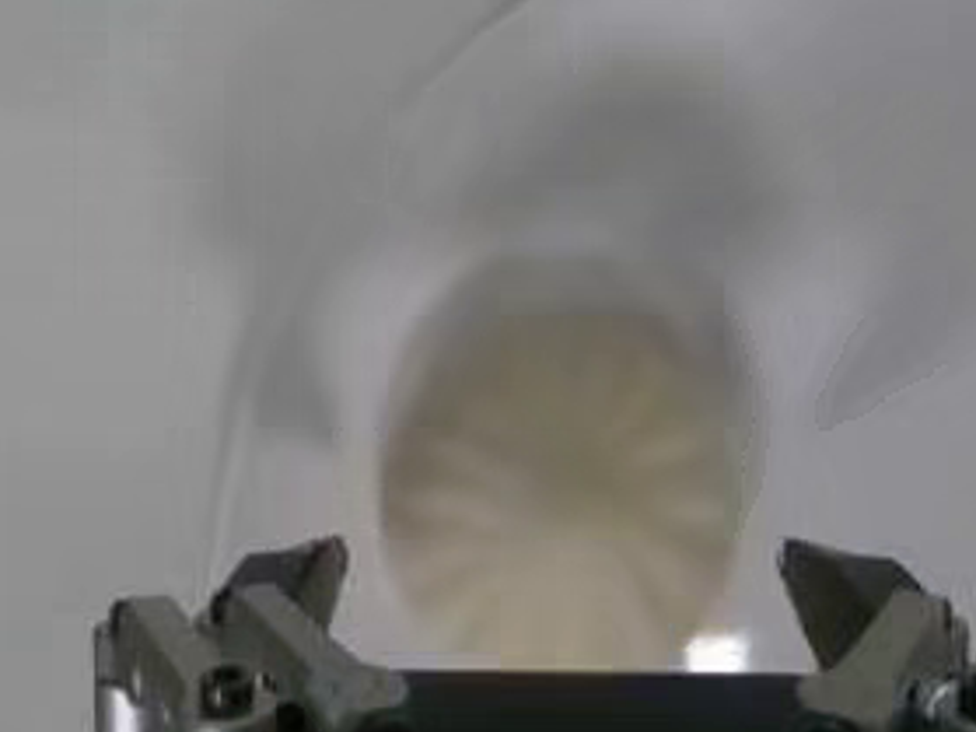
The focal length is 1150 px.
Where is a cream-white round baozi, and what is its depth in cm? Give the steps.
Pixel: (568, 474)
Edge pixels: (383, 488), (743, 488)
Span in the image = 743 - 383 = 360 px
Actual span ≈ 8.5 cm
Depth = focal length × actual span / span in the image = 1150 × 8.5 / 360 = 27.2 cm
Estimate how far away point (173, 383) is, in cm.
27.8
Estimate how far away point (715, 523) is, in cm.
27.1
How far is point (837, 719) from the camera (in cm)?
14.9
